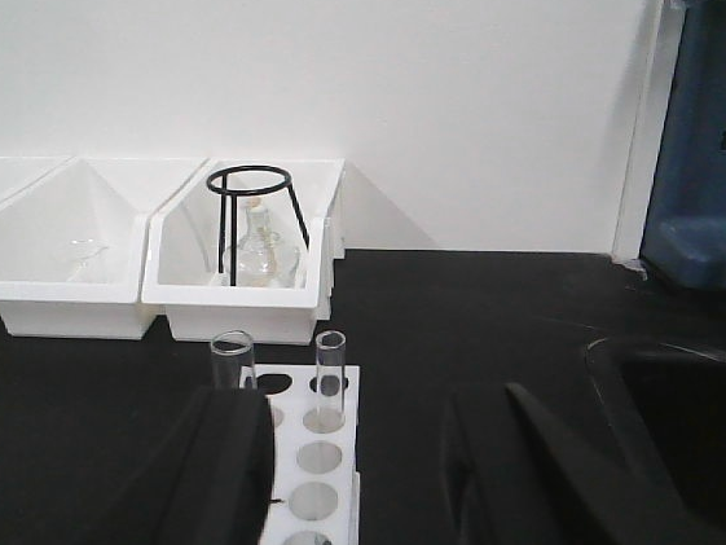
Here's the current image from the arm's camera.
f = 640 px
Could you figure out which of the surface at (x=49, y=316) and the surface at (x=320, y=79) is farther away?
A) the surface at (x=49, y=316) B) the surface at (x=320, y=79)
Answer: B) the surface at (x=320, y=79)
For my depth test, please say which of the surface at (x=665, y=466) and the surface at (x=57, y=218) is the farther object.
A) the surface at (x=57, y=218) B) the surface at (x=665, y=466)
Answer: A) the surface at (x=57, y=218)
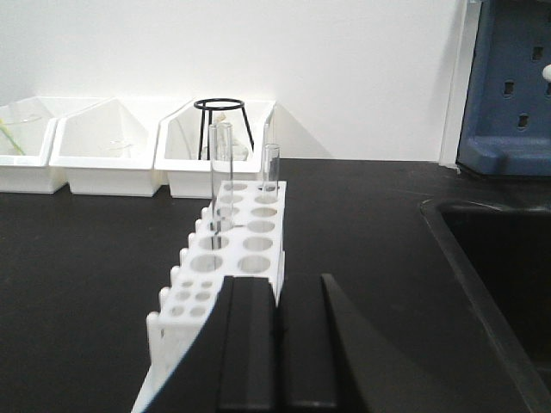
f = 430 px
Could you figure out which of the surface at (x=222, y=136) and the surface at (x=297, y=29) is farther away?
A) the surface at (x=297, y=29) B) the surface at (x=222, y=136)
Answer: A) the surface at (x=297, y=29)
